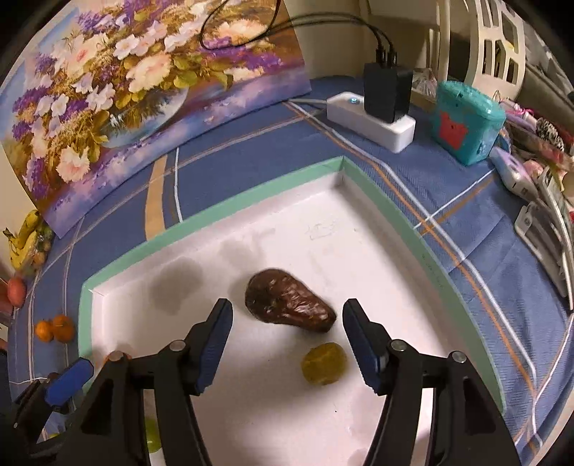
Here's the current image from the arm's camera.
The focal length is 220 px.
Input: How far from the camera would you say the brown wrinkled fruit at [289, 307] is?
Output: roughly 11.8cm
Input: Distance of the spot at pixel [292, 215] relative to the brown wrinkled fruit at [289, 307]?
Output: roughly 8.7cm
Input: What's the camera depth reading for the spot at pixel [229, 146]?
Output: roughly 26.1cm
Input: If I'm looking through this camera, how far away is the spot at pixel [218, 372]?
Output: roughly 12.7cm
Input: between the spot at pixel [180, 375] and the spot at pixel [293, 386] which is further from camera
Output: the spot at pixel [293, 386]
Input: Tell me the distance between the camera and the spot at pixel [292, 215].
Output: roughly 18.2cm
